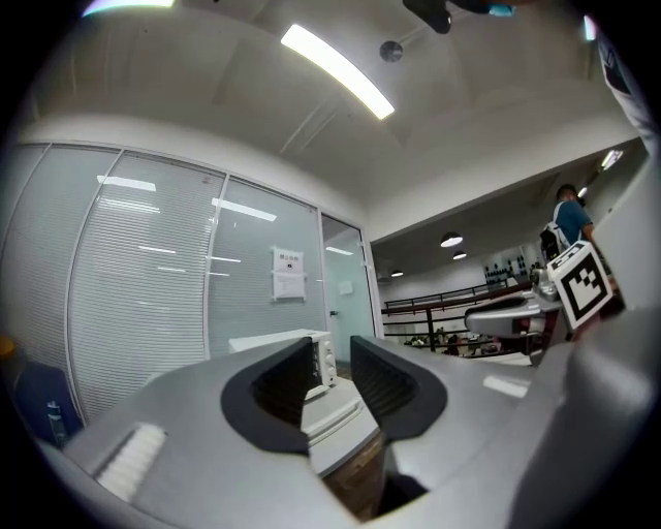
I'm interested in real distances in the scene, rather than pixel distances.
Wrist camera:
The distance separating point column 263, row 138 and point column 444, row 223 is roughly 4.7 m.
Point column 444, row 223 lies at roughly 3.9 m from the camera.
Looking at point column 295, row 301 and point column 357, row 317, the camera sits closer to point column 295, row 301.
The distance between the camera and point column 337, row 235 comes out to 2.2 m.
